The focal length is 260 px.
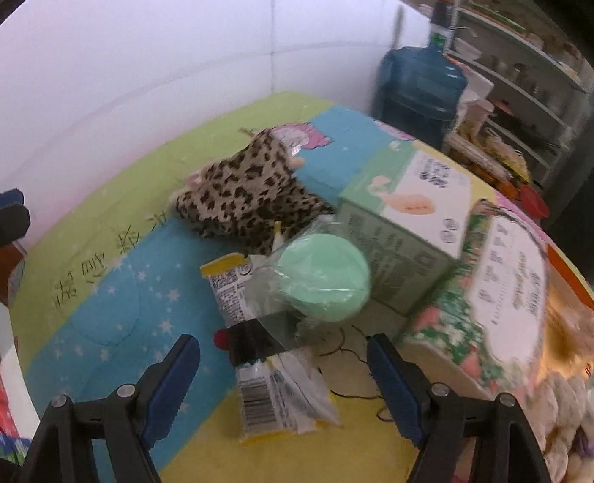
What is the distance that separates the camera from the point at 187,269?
169 mm

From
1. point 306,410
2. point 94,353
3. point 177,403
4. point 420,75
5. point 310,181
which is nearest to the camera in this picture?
point 177,403

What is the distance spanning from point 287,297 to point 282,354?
28mm

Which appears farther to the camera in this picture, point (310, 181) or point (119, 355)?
point (310, 181)

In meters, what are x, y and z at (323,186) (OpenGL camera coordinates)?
(0.024, 0.050, -0.230)

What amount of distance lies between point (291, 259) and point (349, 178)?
153 millimetres

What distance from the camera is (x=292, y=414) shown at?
0.102 metres

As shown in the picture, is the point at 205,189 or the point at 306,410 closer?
the point at 306,410

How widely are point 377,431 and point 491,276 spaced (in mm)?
104

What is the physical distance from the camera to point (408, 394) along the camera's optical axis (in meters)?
0.069

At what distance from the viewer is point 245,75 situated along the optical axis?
339mm

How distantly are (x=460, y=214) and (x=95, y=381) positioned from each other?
24.2 cm

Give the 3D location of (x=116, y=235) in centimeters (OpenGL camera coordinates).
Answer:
(-15.5, 0.9, -18.5)

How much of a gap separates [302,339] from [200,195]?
0.318ft

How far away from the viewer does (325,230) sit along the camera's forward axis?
123 millimetres

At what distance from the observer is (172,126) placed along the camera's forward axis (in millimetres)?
293

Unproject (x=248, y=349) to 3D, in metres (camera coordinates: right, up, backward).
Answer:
(-0.023, -0.051, -0.114)

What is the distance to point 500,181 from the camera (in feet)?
2.165

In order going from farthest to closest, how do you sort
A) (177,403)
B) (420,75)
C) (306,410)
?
1. (420,75)
2. (306,410)
3. (177,403)

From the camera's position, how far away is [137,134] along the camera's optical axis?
0.256 metres

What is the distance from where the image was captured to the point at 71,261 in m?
0.166

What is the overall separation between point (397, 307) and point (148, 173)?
10.43 inches

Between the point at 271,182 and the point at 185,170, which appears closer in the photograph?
the point at 271,182
